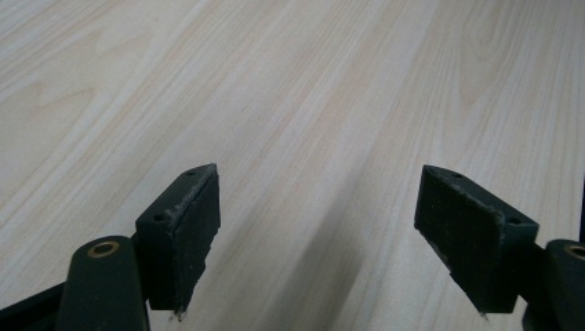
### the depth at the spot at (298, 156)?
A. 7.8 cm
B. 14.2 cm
B

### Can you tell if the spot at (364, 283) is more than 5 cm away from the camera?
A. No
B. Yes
B

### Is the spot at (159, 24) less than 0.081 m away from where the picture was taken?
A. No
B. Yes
A

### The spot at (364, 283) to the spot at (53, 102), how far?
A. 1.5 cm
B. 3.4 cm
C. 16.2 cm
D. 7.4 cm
C

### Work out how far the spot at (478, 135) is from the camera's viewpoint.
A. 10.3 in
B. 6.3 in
B

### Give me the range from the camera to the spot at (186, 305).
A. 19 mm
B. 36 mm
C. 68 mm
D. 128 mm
C

